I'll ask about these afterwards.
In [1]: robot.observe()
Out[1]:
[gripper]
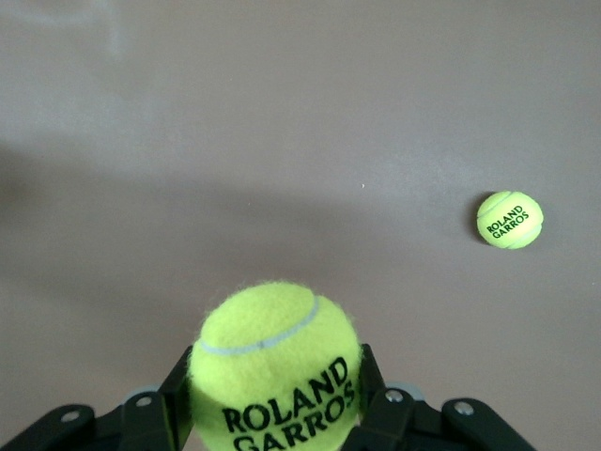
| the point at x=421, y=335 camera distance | 49.0 centimetres |
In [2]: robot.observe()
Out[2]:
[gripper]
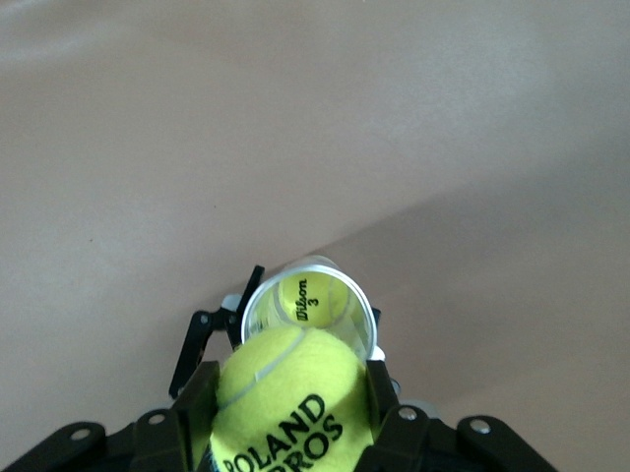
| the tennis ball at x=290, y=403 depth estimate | 12.2 centimetres |
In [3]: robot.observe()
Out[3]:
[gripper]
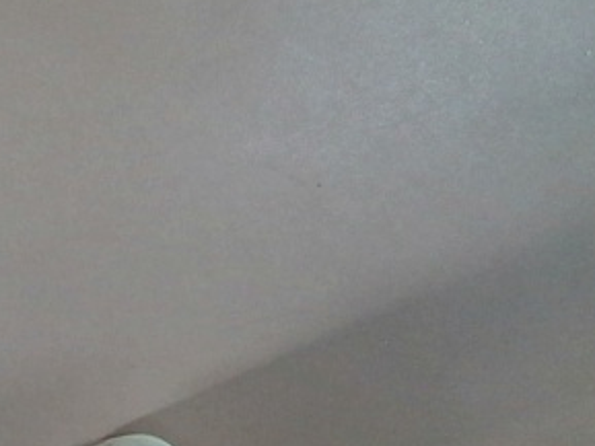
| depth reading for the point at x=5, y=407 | 36.2 centimetres |
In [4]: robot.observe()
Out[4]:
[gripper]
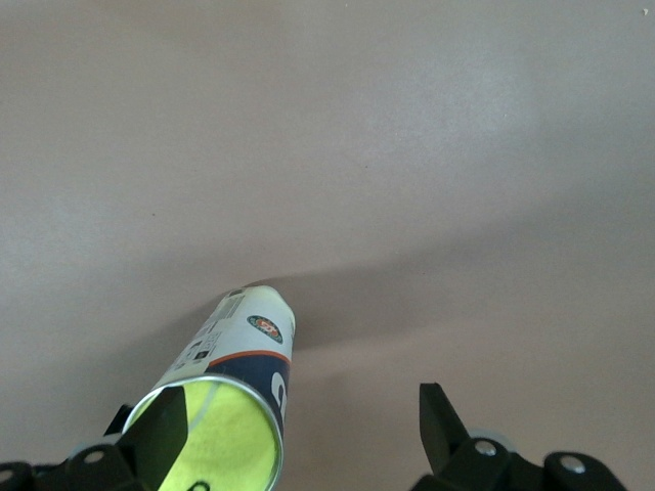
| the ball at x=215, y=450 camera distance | 17.3 centimetres |
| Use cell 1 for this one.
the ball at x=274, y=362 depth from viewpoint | 11.4 centimetres |
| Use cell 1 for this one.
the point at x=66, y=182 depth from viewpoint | 56.3 centimetres |
